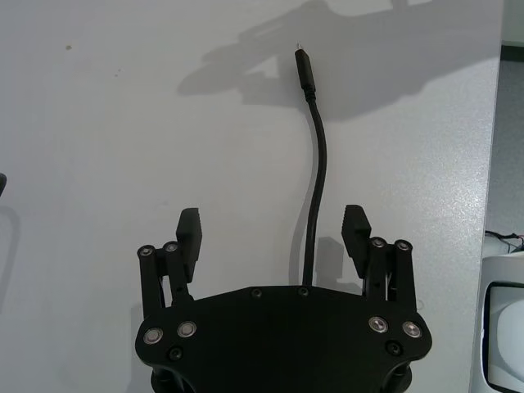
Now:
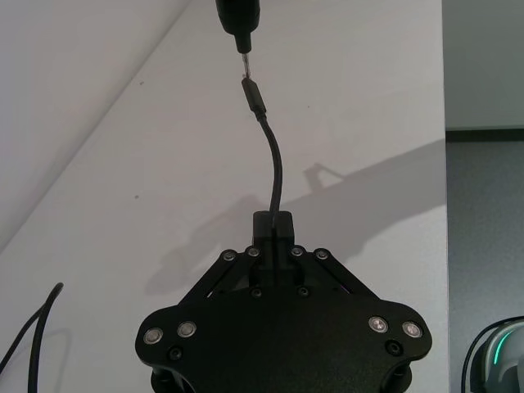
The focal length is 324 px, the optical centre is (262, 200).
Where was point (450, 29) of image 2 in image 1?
out of view
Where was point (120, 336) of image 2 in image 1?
[50, 227]
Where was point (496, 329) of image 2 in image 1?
hidden
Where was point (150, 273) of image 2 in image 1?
[90, 150]
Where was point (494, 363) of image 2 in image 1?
hidden
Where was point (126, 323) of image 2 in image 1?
[57, 211]
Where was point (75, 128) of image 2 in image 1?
out of view
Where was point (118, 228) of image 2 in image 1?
[43, 87]
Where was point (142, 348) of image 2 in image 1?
on the gripper
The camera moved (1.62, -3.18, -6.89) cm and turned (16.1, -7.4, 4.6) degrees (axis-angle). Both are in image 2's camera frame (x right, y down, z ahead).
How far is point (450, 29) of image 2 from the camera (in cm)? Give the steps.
Same point in image 1: out of view, so can't triangulate
Depth by eye: about 96.9 cm
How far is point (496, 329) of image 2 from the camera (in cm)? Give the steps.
Same point in image 1: hidden, so can't triangulate
Depth by eye: about 79.7 cm
